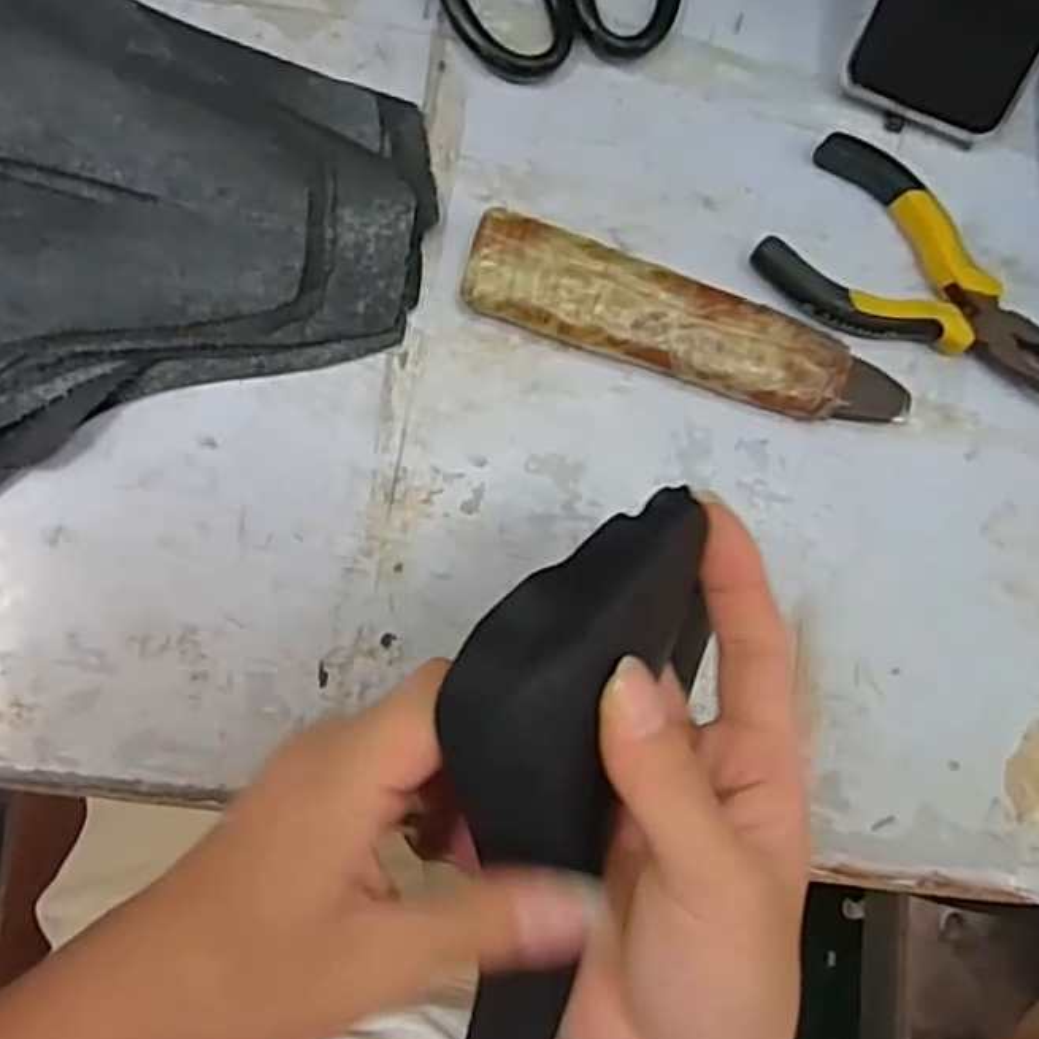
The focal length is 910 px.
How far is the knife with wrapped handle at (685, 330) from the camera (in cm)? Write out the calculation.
Edge pixels: (469, 254), (910, 405)
Real size ≈ 19.0 cm
Size in pixels = sqrt((910 - 469)^2 + (405 - 254)^2) = 466 px
Distance = focal length * real size / size in pixels = 910 * 19.0 / 466 = 37.1 cm
